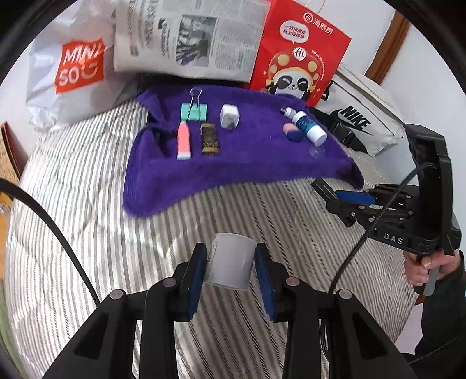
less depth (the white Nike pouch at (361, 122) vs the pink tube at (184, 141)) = pink tube
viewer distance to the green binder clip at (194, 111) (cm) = 25.6
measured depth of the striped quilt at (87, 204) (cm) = 15.4
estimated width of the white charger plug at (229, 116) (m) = 0.031
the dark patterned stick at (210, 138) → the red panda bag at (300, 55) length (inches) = 11.8
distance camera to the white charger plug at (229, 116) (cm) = 25.4
